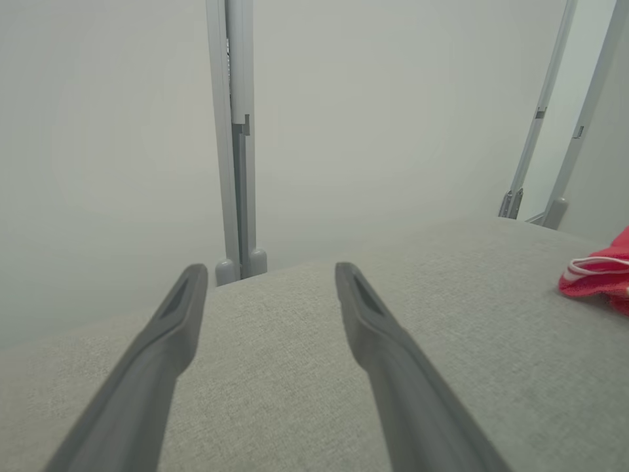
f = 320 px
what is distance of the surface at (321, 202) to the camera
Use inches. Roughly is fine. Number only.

29

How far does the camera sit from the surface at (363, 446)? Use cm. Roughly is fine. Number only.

17

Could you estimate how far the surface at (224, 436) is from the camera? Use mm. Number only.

166

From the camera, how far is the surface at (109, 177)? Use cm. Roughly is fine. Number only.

44

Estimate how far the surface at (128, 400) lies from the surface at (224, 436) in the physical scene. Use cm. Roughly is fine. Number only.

14

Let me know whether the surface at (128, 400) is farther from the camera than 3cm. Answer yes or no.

yes

